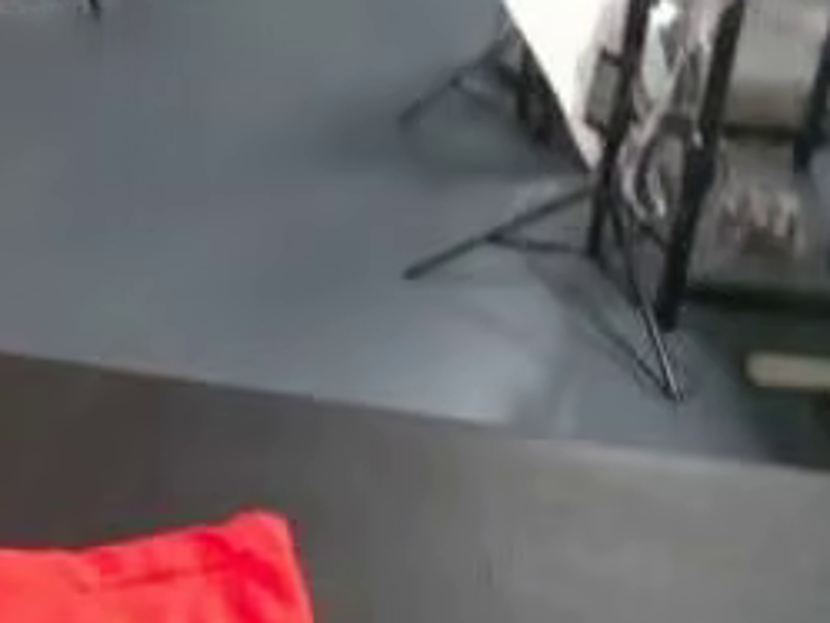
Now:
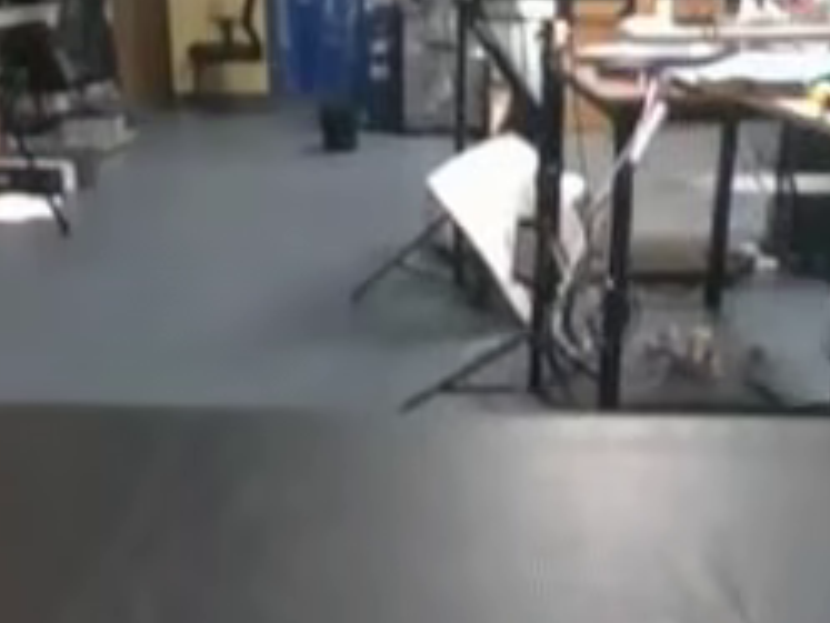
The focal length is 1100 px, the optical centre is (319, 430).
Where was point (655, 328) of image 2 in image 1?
[736, 190]
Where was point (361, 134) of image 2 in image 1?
out of view
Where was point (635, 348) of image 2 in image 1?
[712, 213]
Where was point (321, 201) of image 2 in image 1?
[379, 3]
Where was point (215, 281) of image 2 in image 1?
[252, 85]
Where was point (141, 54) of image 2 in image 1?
out of view
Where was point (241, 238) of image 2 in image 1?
[287, 37]
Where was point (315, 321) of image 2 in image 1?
[356, 142]
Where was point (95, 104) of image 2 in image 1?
out of view
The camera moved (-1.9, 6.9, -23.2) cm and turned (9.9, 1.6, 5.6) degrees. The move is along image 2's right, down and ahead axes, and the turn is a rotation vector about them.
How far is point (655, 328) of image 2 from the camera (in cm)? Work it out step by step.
Same point in image 1: (736, 190)
Lens distortion: small
Corrected for the turn = (736, 190) rotated by (-9.9, -1.6, -5.6) degrees = (676, 348)
Disparity in x = 676 - 655 = 21 px
Pixels from centre = 676 - 319 = 357 px
Depth = (focal length · move right - pixels from centre · move ahead) / disparity = (1100 · (-1.9) - 357 · (-23.2)) / 21 = (-2090 - (-8282.4)) / 21 = 6192.4 / 21 = 294.9 cm
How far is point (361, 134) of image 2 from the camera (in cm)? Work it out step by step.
Same point in image 1: out of view, so can't triangulate
Estimated depth ≈ 614.7 cm
